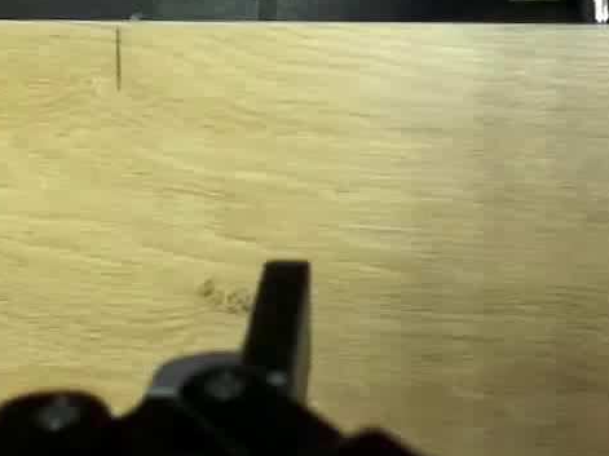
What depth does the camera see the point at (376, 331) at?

40.7 centimeters.

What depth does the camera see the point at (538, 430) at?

40.0 centimeters.

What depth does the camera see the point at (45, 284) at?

43.7 centimeters.

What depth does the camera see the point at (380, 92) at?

38.6 centimeters.

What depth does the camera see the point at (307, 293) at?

14.8 centimeters.

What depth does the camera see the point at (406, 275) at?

39.9 centimeters.

